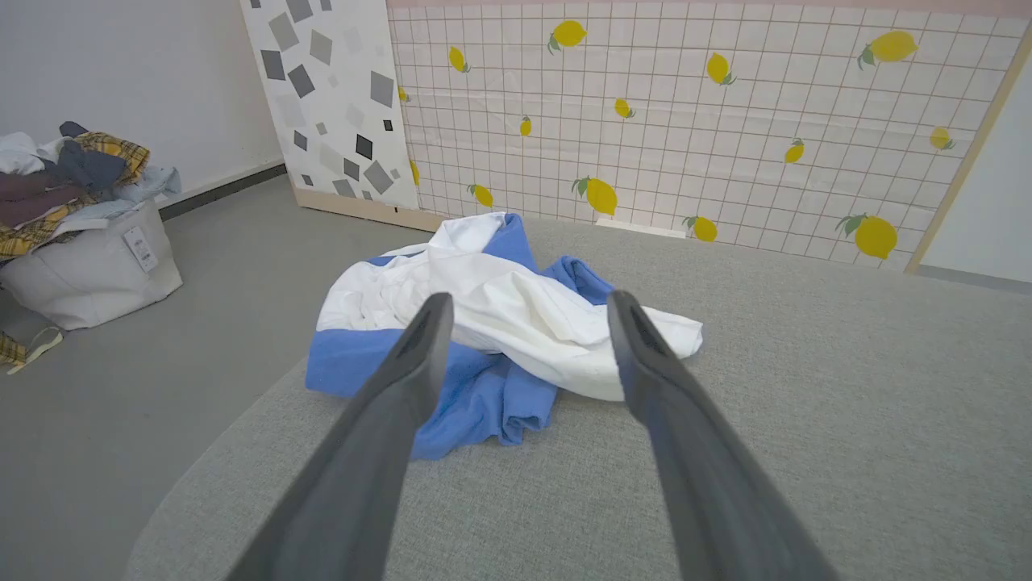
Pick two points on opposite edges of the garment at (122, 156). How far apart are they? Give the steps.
Physical size ≈ 12.9 cm
Edge pixels: (96, 132), (140, 173)
Size in pixels = √((140 - 96)² + (173 - 132)²) = 60 px
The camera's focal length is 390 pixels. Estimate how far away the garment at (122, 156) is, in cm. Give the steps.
Depth = focal length × physical size / size in pixels = 390 × 12.9 / 60 = 83.8 cm
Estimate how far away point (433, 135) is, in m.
1.10
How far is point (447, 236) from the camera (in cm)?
38.6
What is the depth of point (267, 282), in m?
1.12
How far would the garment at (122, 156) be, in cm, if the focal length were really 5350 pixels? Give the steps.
Depth = focal length × physical size / size in pixels = 5350 × 12.9 / 60 = 1150.2 cm
